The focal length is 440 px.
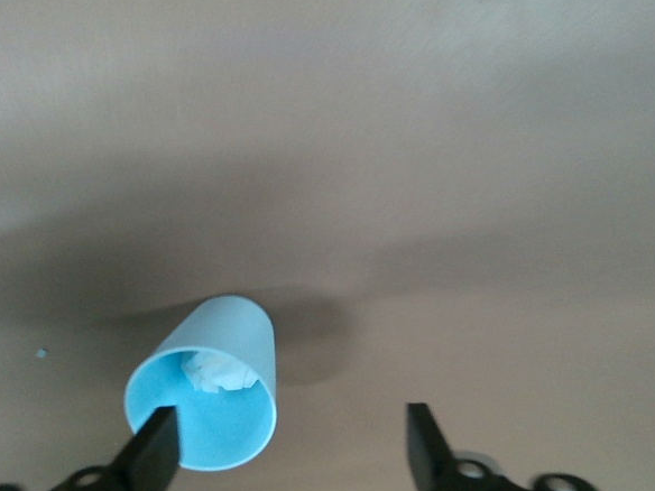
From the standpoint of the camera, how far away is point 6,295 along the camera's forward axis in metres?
0.29

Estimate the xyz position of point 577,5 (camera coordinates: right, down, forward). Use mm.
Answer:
(135, -130, 237)

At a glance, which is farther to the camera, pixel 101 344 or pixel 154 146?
pixel 101 344

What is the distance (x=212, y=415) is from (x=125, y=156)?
0.16 meters

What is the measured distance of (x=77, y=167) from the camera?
0.860ft

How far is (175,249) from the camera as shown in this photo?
27.9 cm

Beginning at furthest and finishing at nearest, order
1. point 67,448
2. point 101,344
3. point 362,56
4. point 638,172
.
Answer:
1. point 67,448
2. point 101,344
3. point 638,172
4. point 362,56

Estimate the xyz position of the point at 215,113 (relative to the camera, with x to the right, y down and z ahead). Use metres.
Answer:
(-0.065, -0.077, 0.254)

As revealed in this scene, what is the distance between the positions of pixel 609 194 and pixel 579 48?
0.294 ft

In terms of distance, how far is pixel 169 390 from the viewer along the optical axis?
0.25m

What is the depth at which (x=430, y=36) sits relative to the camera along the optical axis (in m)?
0.24

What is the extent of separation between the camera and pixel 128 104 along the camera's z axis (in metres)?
0.25

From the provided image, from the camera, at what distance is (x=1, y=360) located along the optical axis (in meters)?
0.30

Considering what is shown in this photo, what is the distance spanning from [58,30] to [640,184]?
35.3cm

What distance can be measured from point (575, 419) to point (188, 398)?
284 millimetres

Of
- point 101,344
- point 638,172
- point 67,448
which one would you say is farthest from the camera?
point 67,448

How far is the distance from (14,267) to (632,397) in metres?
0.45

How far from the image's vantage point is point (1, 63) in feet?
0.80

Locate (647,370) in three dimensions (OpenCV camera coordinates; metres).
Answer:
(0.232, 0.091, 0.312)

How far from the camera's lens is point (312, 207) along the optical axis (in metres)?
0.27

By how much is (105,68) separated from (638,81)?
0.995ft

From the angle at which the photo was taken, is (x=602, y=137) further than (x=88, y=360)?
No
